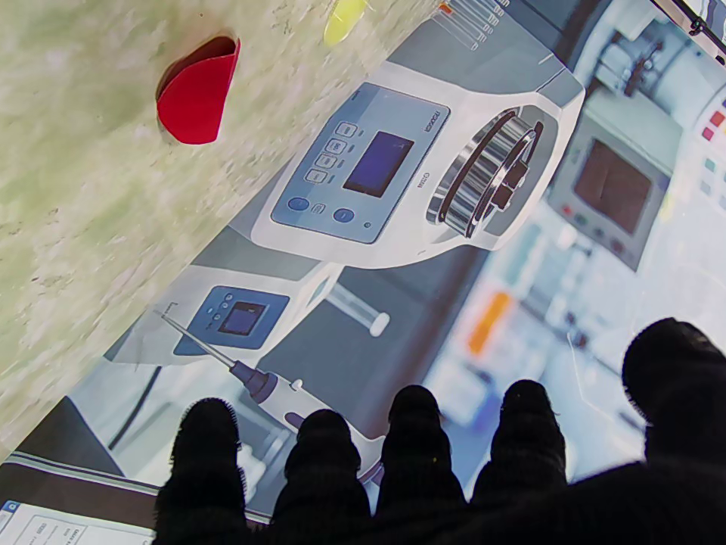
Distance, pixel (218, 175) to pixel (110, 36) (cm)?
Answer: 22.7 cm
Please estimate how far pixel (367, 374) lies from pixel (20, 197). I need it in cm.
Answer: 45.3 cm
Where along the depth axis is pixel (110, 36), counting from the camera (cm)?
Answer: 19.5 cm
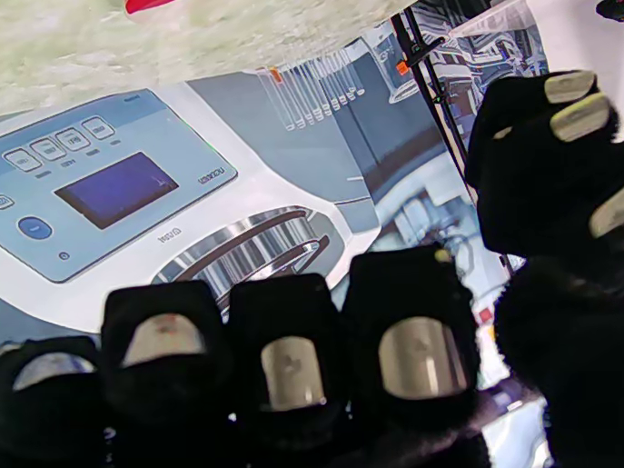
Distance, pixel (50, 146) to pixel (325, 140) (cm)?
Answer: 51.8 cm
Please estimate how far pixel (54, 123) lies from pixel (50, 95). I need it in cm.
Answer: 8.9 cm
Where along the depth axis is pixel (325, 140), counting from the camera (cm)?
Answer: 95.5 cm
